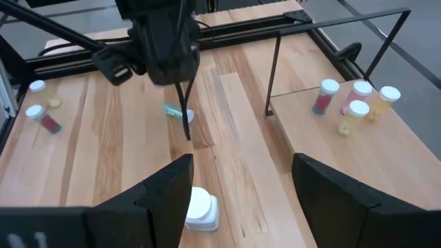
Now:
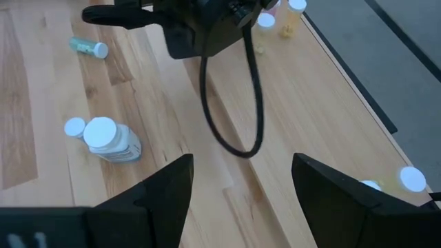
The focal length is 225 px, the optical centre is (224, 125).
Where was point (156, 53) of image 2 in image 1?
[236, 122]
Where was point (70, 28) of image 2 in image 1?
[163, 94]
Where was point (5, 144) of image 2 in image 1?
[97, 194]
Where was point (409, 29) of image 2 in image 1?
out of view
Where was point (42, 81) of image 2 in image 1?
[134, 138]
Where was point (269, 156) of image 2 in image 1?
out of view
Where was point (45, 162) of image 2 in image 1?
hidden
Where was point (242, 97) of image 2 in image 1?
hidden
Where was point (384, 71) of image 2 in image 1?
out of view
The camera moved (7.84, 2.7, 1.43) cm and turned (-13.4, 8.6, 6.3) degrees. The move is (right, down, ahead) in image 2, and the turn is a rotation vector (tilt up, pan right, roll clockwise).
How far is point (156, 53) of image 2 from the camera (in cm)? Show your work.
Match in image 1: (236, 122)
Lens distortion: small
Corrected for the turn = (236, 122) rotated by (13.4, -8.6, -6.3) degrees = (199, 69)
Disparity in x = 199 - 156 = 43 px
Pixels from centre = 199 - 224 = -25 px
Depth = (focal length * move right - pixels from centre * move ahead) / disparity = (225 * 7.84 - (-25) * 1.43) / 43 = (1764 - (-35.75)) / 43 = 1799.75 / 43 = 41.9 cm
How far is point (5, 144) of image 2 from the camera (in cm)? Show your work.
Match in image 1: (97, 194)
Lens distortion: small
Corrected for the turn = (97, 194) rotated by (13.4, -8.6, -6.3) degrees = (63, 159)
Disparity in x = 63 - 5 = 58 px
Pixels from centre = 63 - 224 = -161 px
Depth = (focal length * move right - pixels from centre * move ahead) / disparity = (225 * 7.84 - (-161) * 1.43) / 58 = (1764 - (-230.23)) / 58 = 1994.23 / 58 = 34.4 cm
